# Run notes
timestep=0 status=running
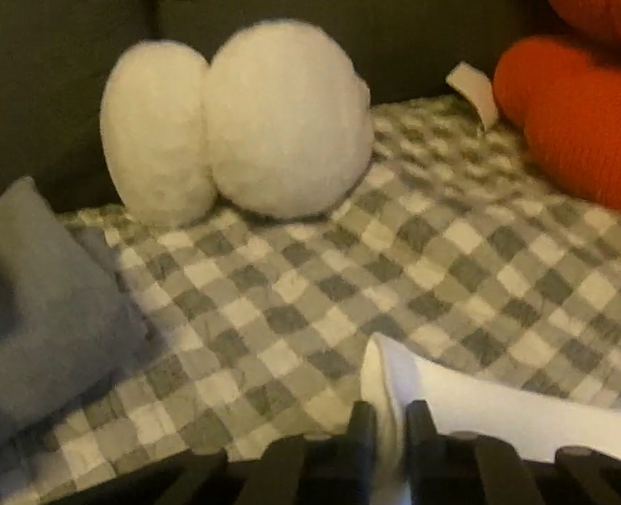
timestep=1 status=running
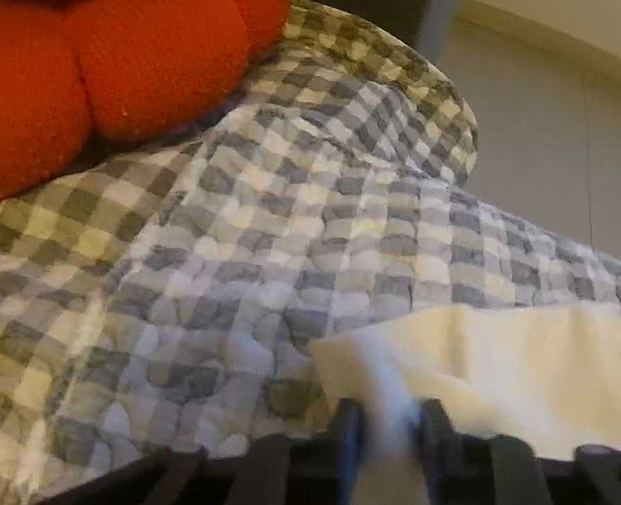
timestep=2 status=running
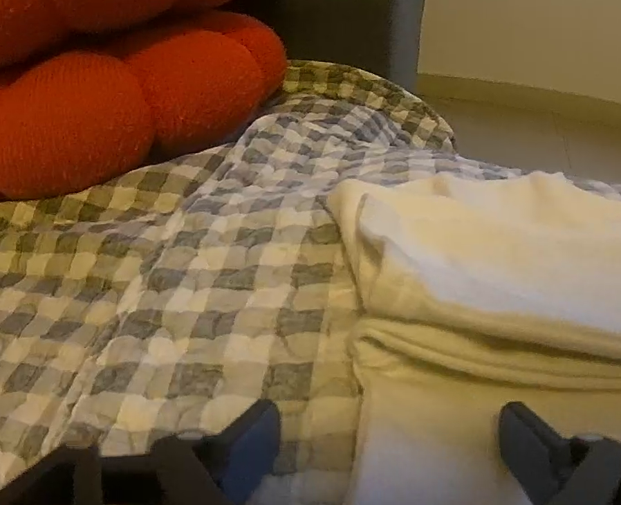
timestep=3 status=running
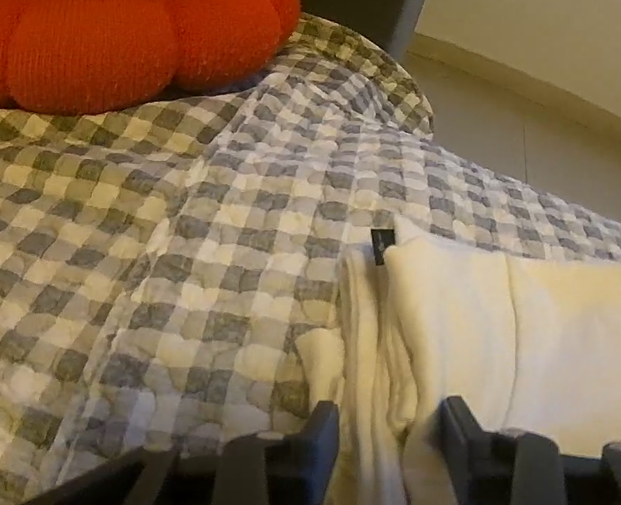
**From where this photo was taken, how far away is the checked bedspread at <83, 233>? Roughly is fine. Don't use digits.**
twenty-seven centimetres

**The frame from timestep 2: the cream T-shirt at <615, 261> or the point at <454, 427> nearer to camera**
the point at <454, 427>

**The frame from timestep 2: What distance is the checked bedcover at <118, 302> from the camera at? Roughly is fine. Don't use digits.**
twenty-five centimetres

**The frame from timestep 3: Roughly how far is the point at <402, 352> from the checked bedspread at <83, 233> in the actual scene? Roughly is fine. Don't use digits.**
twenty centimetres

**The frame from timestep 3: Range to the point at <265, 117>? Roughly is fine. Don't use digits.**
thirty-nine centimetres

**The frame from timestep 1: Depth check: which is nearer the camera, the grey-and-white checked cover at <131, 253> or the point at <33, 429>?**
the point at <33, 429>

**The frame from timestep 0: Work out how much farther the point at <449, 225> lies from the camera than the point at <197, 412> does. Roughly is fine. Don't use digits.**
eight centimetres

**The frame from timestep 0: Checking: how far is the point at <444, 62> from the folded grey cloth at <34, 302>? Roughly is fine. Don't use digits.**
thirty-nine centimetres

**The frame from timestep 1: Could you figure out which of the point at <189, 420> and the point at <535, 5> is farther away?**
the point at <535, 5>

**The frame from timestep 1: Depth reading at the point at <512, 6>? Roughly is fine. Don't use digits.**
one hundred seventy-one centimetres

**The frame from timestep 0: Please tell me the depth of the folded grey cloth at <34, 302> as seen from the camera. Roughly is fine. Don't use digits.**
seventeen centimetres

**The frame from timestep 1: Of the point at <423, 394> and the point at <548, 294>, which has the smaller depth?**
the point at <423, 394>

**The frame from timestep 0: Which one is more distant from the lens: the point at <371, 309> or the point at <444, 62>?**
the point at <444, 62>

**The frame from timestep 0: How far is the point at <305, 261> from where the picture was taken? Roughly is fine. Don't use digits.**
twenty-seven centimetres

